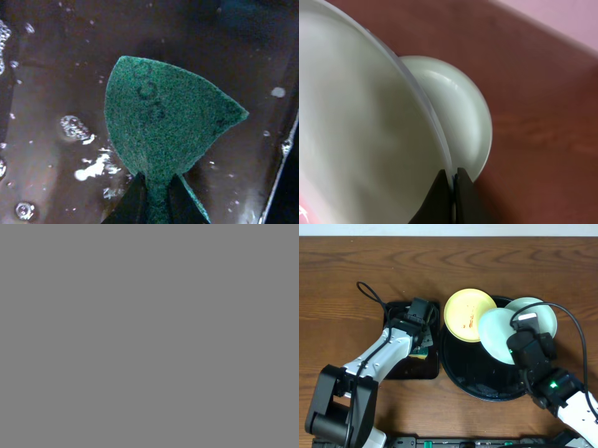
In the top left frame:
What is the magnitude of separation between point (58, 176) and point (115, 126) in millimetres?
56

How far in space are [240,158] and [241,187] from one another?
1.8 cm

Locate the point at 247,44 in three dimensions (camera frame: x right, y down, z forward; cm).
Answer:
(5.5, -3.7, 11.0)

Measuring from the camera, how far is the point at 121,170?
0.121 metres

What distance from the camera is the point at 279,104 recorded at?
0.369 ft

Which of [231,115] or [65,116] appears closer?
[231,115]

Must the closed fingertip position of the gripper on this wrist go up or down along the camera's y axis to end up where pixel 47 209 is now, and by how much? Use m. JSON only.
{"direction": "down", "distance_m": 0.026}

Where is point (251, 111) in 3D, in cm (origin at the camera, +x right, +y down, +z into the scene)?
(5.9, 0.0, 11.4)

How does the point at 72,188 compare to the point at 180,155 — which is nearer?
the point at 180,155

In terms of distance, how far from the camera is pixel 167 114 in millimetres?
86

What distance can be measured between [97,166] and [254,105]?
98mm

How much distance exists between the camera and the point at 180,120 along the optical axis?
0.086m

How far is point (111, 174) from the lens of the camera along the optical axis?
12.1cm

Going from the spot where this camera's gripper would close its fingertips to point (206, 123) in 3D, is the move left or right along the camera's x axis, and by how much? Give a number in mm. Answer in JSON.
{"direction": "right", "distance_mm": 23}

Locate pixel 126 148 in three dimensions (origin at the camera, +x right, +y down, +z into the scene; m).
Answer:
(-0.011, 0.017, 0.095)

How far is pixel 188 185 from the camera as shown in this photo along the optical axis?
12.1 centimetres

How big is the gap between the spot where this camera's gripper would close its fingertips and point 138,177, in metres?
0.013

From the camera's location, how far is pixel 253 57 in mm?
111

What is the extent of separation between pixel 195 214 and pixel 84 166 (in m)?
0.082

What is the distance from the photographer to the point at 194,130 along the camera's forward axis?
8.8 centimetres

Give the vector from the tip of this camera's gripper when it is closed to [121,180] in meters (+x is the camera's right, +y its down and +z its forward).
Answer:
(-0.019, 0.007, 0.026)

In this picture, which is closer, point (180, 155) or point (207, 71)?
point (180, 155)

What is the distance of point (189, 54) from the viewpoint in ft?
0.369

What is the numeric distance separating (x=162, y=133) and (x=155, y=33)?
0.059 meters
